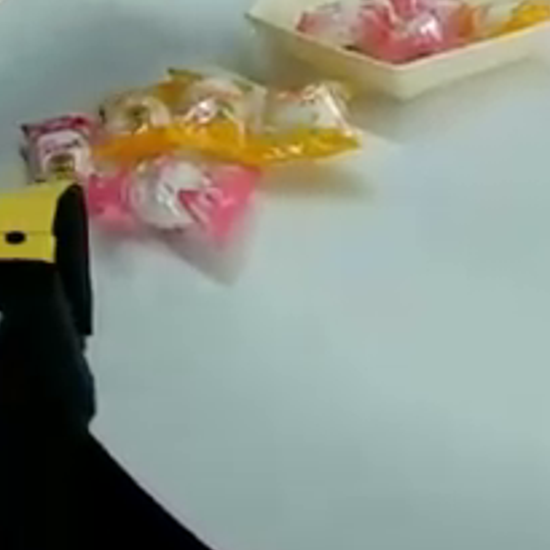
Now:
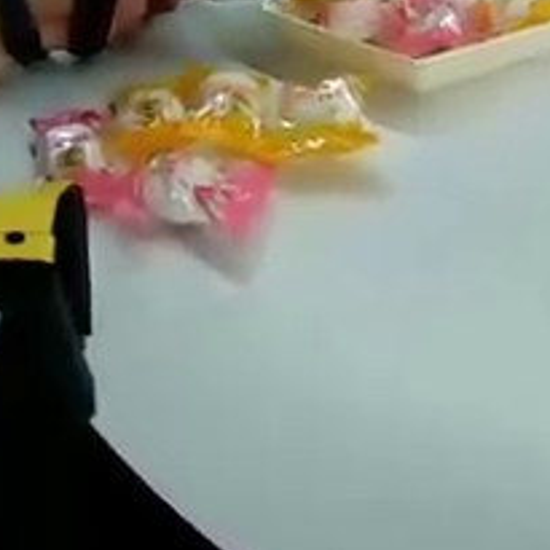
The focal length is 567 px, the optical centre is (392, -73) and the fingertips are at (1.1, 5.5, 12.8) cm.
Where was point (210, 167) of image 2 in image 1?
[196, 172]
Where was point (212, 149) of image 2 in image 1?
[198, 154]
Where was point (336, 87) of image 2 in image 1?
[319, 93]
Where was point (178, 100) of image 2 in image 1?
[165, 106]
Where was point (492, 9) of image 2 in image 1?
[475, 15]
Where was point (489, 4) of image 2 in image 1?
[472, 9]
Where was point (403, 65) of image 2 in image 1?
[384, 71]
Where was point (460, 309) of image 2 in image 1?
[439, 310]
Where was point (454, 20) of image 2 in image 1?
[436, 26]
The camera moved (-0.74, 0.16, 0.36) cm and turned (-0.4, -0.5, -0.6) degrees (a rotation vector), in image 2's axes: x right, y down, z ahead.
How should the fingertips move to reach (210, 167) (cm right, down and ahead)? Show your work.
Same point in image 1: (196, 172)
Lens distortion: too large to triangulate
Depth by eye ≈ 21.6 cm
Right of the camera ≈ -7.7 cm
Down from the camera ≈ 10.2 cm
Offset = (right, down, depth) − fingertips = (-7.7, 10.2, 21.6) − (1.1, 5.5, 12.8) = (-8.8, 4.7, 8.8) cm
Between the fingers? no
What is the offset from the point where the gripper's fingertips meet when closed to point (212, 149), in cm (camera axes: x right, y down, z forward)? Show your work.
Same point in image 1: (198, 154)
Lens distortion: too large to triangulate
Depth by eye ≈ 23.2 cm
Right of the camera ≈ -8.1 cm
Down from the camera ≈ 10.0 cm
Offset = (right, down, depth) − fingertips = (-8.1, 10.0, 23.2) − (1.1, 5.5, 12.8) = (-9.2, 4.5, 10.4) cm
Between the fingers? no
